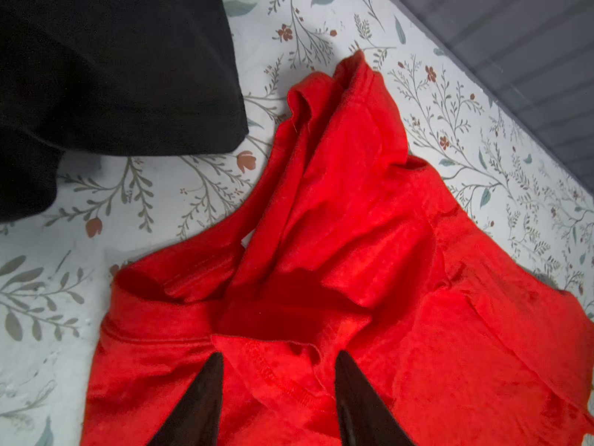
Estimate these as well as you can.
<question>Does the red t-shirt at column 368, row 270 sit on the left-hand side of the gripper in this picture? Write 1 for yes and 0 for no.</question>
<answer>0</answer>
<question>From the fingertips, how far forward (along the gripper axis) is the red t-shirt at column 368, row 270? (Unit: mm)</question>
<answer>108 millimeters.</answer>
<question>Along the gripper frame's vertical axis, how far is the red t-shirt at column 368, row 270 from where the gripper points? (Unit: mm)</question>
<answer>39 millimeters down.</answer>
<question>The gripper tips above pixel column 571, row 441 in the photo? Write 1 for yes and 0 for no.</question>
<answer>1.</answer>
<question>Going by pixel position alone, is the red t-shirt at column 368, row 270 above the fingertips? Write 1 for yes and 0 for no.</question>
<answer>1.</answer>
